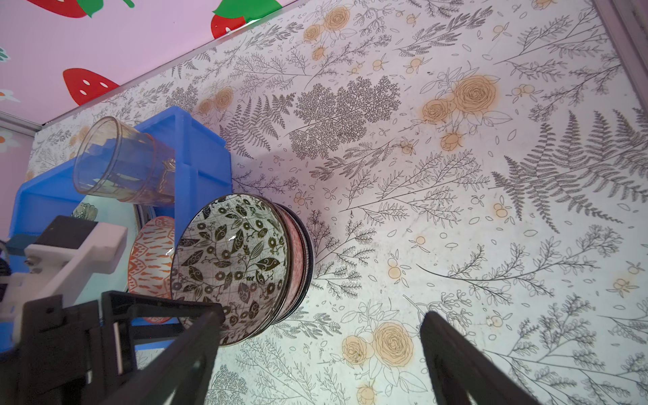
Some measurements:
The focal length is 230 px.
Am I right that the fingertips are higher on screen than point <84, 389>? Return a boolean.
True
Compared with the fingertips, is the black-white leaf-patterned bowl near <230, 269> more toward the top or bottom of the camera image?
Top
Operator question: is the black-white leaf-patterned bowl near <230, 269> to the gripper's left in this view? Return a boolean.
True
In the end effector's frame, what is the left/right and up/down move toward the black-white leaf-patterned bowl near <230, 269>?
Left by 93 millimetres; down by 85 millimetres
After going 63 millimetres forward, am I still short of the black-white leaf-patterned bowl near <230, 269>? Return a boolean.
True
